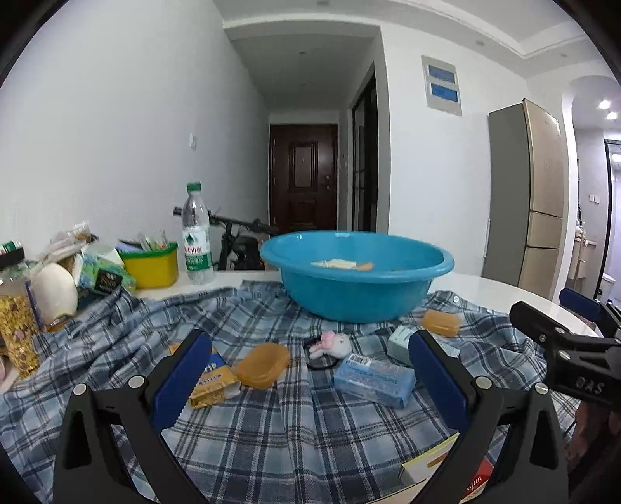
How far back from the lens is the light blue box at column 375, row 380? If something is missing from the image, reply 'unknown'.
approx. 8.1 inches
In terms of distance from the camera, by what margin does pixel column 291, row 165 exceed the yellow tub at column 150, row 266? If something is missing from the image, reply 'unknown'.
approx. 141.1 inches
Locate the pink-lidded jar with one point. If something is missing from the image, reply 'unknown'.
unknown
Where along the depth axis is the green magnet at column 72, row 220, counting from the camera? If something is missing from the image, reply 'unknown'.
unknown
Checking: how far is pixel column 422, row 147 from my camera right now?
approx. 56.7 inches
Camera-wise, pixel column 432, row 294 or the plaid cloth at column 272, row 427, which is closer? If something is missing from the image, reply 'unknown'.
the plaid cloth at column 272, row 427
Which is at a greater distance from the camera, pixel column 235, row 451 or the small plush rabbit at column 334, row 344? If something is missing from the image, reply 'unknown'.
the small plush rabbit at column 334, row 344
